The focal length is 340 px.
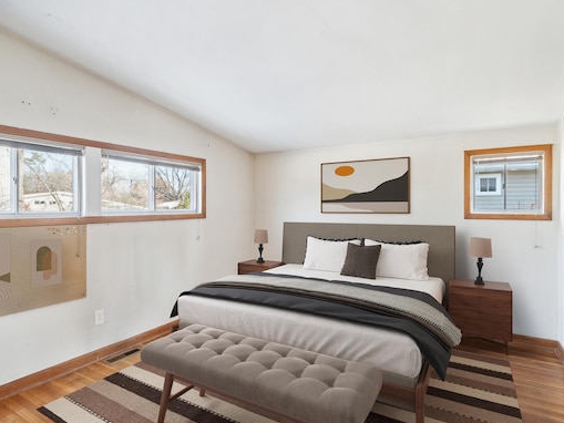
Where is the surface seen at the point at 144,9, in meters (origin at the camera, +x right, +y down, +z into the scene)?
(-0.88, -1.29, 2.17)

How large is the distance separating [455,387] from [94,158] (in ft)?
11.7

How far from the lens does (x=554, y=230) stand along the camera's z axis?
3354 mm

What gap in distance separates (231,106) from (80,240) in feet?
6.30

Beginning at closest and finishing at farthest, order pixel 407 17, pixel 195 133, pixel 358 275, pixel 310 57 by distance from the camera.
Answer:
pixel 407 17 → pixel 310 57 → pixel 358 275 → pixel 195 133

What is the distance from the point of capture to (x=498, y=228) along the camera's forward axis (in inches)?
141

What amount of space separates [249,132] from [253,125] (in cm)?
23

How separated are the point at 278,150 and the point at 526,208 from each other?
9.90ft

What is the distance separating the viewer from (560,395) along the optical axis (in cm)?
244

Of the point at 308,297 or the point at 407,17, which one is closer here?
the point at 407,17

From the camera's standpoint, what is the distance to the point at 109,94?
127 inches

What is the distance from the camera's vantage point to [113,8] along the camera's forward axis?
2192mm

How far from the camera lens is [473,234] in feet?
12.1

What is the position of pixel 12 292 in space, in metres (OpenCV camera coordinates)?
(-2.04, 0.62, 2.54)

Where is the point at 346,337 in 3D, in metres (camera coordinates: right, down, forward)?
(0.41, 0.80, 2.14)

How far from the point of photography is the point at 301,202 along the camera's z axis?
15.6ft

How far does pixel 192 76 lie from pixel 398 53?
1.70 m

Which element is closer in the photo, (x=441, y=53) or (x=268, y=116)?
(x=441, y=53)

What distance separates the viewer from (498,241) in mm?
3570

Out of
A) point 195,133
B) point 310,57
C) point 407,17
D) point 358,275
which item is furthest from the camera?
point 195,133

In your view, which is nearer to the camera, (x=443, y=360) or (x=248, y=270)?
(x=443, y=360)

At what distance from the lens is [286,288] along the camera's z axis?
2.76 metres

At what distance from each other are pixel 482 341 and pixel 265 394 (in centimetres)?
281
